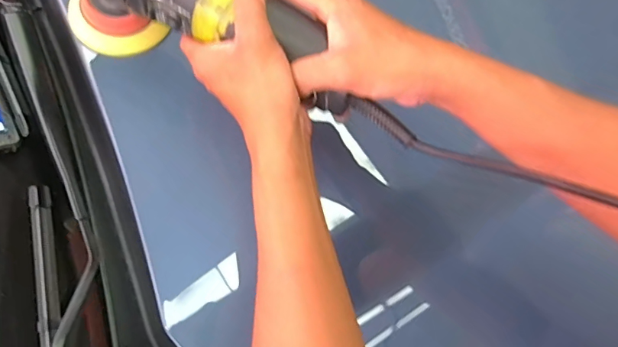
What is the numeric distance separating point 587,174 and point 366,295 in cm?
39.4

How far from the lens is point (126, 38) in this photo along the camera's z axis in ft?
1.40

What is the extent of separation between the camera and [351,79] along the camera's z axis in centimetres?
33.0

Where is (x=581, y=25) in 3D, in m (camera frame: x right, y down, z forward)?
(0.777, -0.427, 1.444)

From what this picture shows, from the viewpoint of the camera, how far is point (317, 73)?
0.33 m

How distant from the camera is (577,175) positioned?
0.33 m

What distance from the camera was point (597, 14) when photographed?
1.38 metres

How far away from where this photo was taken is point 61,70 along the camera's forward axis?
47.9cm

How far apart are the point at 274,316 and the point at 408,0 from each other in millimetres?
1812

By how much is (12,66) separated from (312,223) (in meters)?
0.35

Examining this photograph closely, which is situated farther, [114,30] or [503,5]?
[503,5]

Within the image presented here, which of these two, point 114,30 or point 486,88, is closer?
point 486,88

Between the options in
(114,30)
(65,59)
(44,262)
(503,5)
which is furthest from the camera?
(503,5)

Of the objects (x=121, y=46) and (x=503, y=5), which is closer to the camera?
(x=121, y=46)

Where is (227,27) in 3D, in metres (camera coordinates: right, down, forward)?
(-0.063, -0.111, 0.345)

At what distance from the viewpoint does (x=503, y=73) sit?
331 millimetres

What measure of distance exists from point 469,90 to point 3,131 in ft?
1.29

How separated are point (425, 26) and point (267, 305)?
5.843 feet

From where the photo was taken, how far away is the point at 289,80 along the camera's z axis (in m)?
0.33

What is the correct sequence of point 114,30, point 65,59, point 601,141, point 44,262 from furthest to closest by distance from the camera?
point 65,59
point 114,30
point 44,262
point 601,141

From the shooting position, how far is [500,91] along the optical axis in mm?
326

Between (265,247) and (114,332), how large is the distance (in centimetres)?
18.5

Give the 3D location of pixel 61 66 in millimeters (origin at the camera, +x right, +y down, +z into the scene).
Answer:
(-277, -119, 481)
